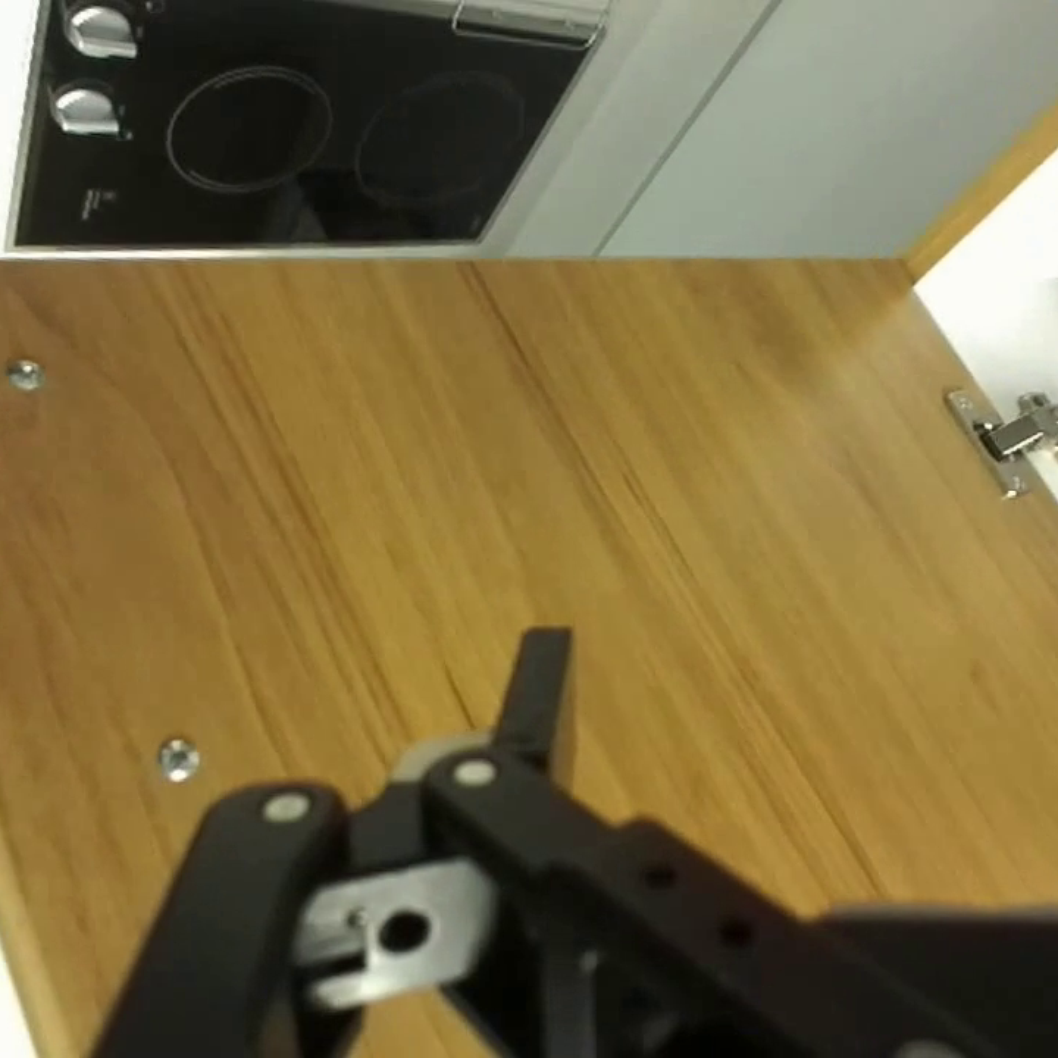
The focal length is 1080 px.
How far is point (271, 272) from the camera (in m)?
0.314
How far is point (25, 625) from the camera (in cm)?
23.0
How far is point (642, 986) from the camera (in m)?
0.084
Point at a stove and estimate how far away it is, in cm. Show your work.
Pixel: (291, 134)
Edges: (28, 124), (547, 124)
Span in the image = 547 − 28 = 519 px
True span ≈ 49.5 cm
Depth = focal length × true span / span in the image = 1080 × 49.5 / 519 = 103.0 cm
